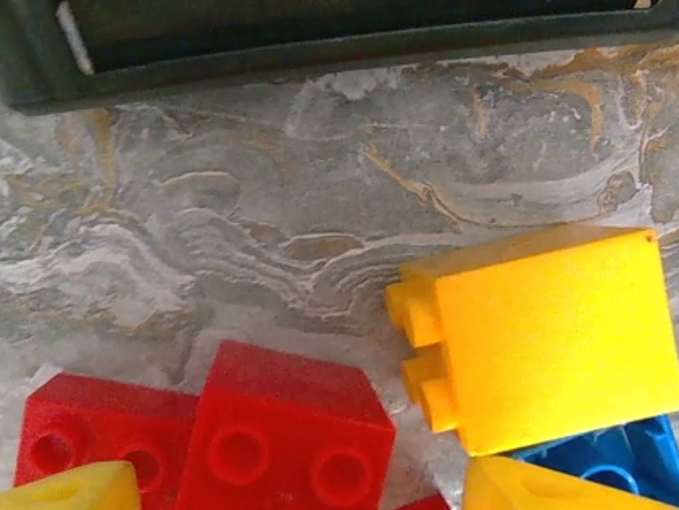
Depth to the red brick at 281,473, please.
9.7 cm
What's the length of the vector from the red brick at 281,473 to the point at 55,84?
7.0 cm
Compute the depth of the point at 2,499 in camera coordinates.
7.4 cm
Does the point at 313,118 lie farther from the camera than the point at 55,84?
yep
What's the distance from my viewpoint to the point at 110,191?
13.0 cm
Now determine: the point at 13,81 or the point at 310,365, which is farther from the camera?
the point at 310,365
Tell me the distance from the viewpoint to the point at 326,12.
9.7 cm
